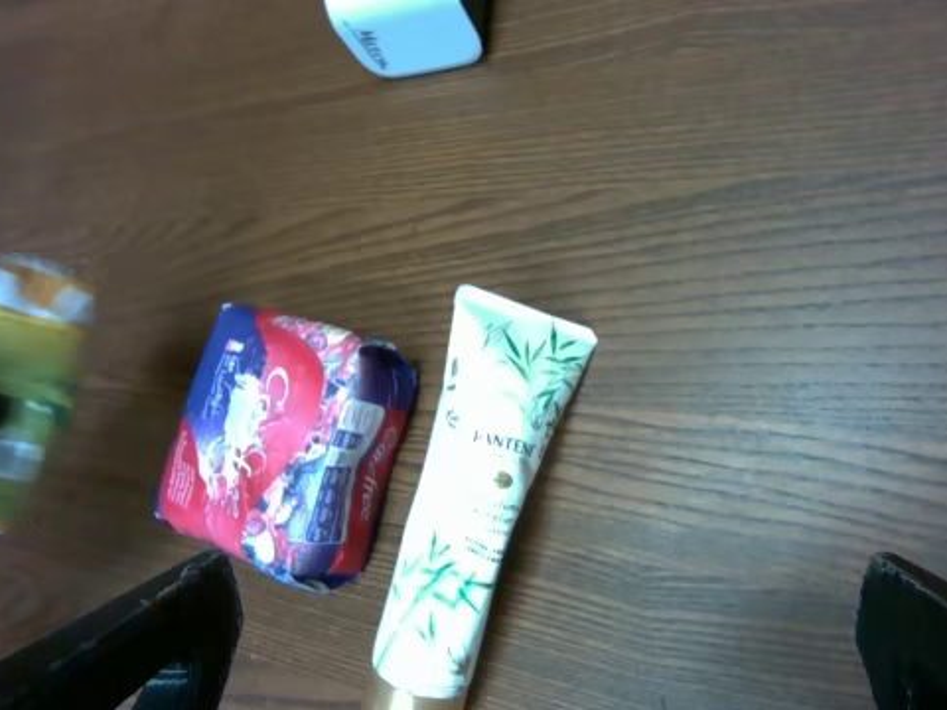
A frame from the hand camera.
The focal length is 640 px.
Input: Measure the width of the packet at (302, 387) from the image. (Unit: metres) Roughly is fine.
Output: around 0.12 m
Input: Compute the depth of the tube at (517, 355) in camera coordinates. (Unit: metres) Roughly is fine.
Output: around 0.30 m
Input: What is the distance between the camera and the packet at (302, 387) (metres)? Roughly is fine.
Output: around 0.33 m
